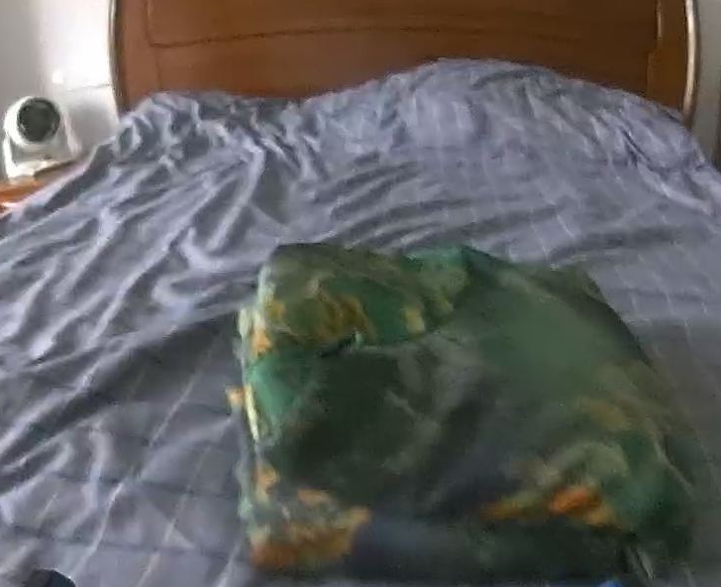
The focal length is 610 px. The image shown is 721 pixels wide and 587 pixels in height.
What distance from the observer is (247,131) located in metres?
1.442

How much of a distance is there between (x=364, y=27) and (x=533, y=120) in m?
0.601

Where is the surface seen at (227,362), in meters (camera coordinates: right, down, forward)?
(-0.101, 0.051, 0.459)

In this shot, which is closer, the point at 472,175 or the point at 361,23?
the point at 472,175

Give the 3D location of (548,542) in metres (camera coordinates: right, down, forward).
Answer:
(0.093, 0.117, 0.270)

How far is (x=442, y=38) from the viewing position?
164.5cm

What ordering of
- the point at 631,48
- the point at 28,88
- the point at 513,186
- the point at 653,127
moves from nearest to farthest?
the point at 513,186
the point at 653,127
the point at 631,48
the point at 28,88

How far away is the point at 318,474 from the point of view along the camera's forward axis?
0.890 ft

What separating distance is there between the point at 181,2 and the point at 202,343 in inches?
61.69

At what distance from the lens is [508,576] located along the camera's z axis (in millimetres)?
266

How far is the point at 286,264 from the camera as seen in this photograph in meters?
0.338

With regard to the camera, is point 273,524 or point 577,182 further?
point 577,182

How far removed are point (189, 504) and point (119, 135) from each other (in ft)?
4.164

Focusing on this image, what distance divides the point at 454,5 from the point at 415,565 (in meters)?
1.679

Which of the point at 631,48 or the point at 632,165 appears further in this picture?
the point at 631,48

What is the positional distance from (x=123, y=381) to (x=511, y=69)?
135.3 cm

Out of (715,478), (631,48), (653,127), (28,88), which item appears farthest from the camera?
(28,88)

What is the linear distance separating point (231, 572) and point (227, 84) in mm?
1677

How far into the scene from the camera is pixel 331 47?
65.86 inches

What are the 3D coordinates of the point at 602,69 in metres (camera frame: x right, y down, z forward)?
(0.704, -0.682, 1.635)

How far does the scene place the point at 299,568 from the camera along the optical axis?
0.874 feet

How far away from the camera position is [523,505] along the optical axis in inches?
10.49

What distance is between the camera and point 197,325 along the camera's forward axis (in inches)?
20.36
